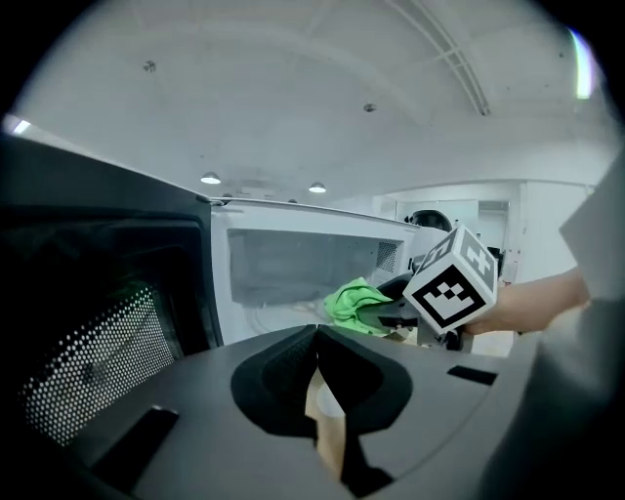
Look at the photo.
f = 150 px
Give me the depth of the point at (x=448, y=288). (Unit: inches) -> 3.9 in
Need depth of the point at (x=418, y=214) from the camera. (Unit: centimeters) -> 75.1 cm
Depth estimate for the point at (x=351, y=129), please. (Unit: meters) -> 2.725 m
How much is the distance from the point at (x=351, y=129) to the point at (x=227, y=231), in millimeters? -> 3854 mm
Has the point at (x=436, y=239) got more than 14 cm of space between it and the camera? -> yes
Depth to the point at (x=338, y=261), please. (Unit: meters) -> 0.463 m
